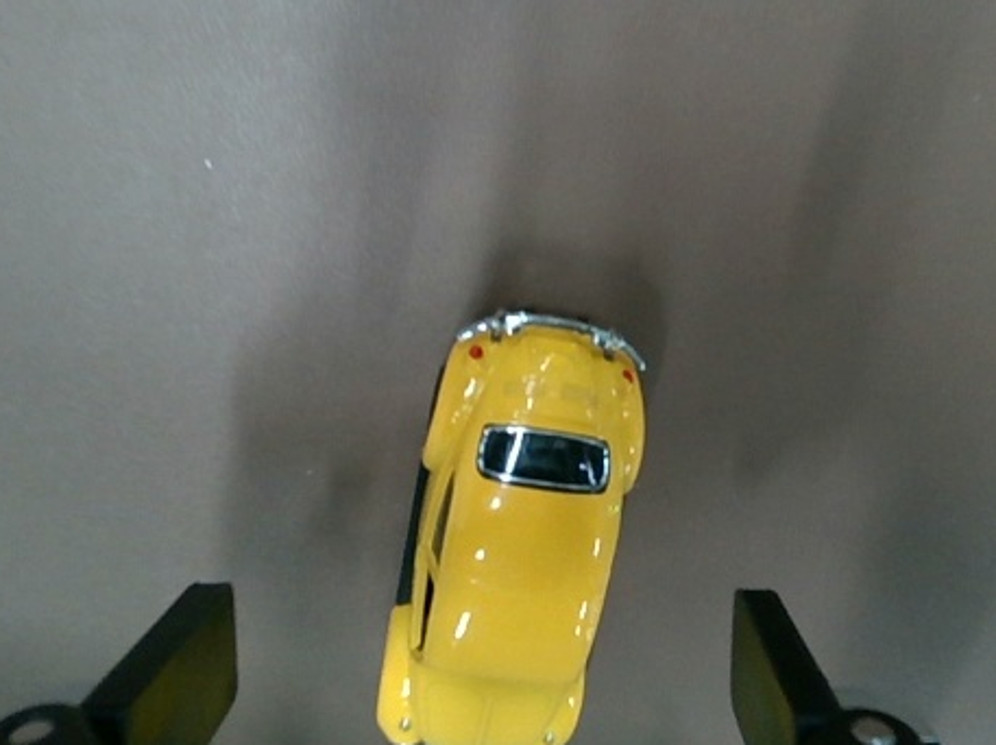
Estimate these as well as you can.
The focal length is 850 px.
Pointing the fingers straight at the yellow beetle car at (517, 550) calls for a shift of 0.6 cm to the right and 1.0 cm up.
